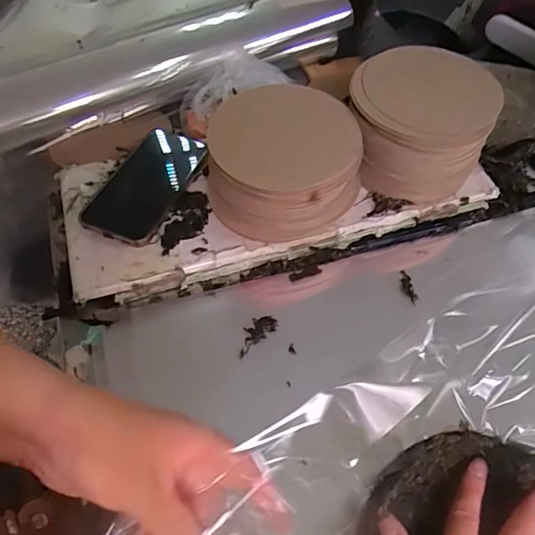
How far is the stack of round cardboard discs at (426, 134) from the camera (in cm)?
52.4
